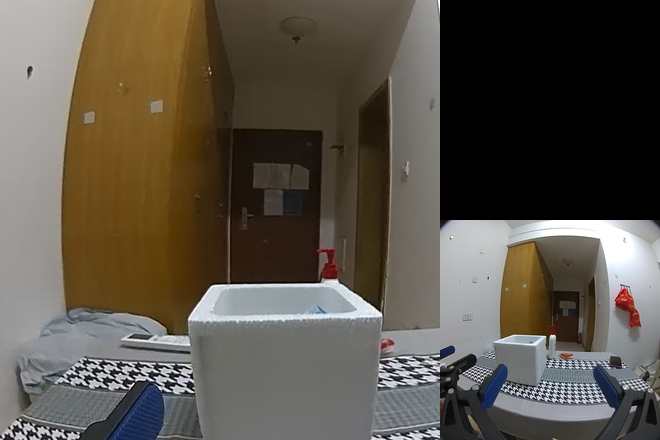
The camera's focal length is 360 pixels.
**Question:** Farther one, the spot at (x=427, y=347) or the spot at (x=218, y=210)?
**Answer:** The spot at (x=218, y=210).

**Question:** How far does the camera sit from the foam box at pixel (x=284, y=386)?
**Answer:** 0.29 m.

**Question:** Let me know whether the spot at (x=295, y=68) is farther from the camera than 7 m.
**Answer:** Nope.

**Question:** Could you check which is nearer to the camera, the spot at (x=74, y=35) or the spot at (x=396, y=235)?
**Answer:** The spot at (x=74, y=35).

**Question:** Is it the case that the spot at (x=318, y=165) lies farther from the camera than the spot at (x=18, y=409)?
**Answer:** Yep.

